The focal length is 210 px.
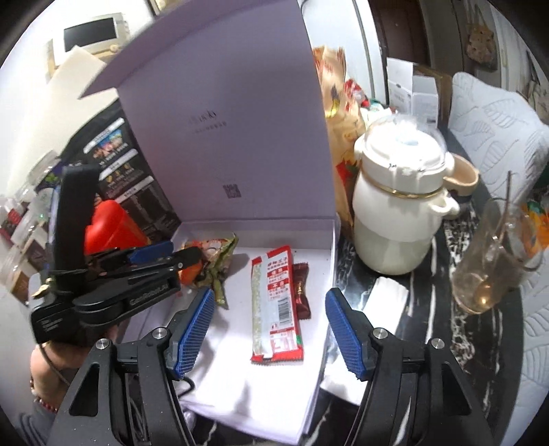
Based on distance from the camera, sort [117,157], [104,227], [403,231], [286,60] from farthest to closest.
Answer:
[117,157], [104,227], [403,231], [286,60]

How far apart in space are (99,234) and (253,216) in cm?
19.7

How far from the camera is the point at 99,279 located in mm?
110

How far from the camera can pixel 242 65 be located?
0.425 feet

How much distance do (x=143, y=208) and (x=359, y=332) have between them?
12.69 inches

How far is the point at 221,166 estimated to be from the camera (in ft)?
0.69

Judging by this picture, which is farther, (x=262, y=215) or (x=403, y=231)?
(x=262, y=215)

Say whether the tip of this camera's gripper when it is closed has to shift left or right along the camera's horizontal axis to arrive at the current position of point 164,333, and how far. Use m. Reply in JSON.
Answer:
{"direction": "left", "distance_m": 0.045}

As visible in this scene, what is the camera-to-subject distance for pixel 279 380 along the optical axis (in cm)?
17.6

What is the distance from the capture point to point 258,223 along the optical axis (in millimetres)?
259

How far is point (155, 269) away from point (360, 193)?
0.605 feet

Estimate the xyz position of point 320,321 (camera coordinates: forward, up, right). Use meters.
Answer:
(0.207, -0.093, 0.054)

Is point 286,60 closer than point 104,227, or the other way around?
point 286,60

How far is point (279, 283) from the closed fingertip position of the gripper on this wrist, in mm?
105

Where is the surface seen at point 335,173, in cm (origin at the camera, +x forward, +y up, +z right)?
(18.7, 5.7, 6.1)

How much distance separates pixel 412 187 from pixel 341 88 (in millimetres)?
95

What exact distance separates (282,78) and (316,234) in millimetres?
172

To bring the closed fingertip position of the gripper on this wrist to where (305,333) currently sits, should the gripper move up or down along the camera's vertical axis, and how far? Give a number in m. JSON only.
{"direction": "down", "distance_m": 0.068}

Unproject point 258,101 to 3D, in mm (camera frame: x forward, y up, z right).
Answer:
(152, 111, -10)

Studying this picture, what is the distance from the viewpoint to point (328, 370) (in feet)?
0.53

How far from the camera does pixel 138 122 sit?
18.9cm

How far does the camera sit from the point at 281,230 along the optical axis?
0.26 metres

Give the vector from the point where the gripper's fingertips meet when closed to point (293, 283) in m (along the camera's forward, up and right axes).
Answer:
(0.103, -0.020, 0.025)

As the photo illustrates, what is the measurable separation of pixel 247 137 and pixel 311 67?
3.40 inches

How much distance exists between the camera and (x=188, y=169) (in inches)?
8.89

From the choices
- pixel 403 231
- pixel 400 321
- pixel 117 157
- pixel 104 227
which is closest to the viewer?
pixel 403 231

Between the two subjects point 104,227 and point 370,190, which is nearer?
point 370,190
